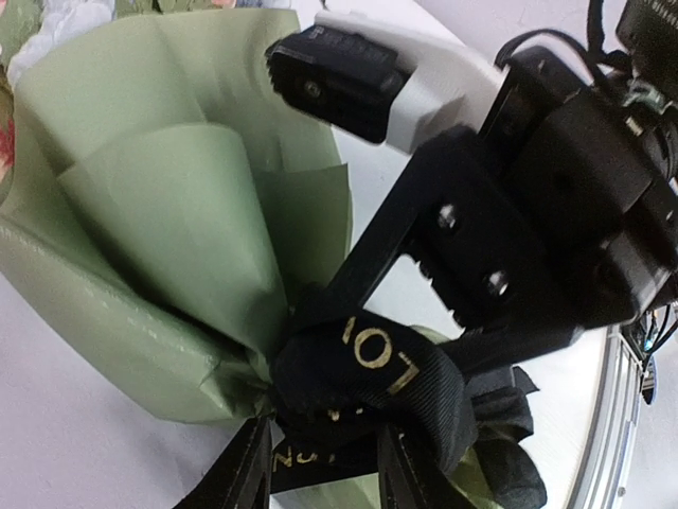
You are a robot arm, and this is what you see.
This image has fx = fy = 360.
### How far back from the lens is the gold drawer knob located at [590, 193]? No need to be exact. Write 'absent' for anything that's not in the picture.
absent

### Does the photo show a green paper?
yes

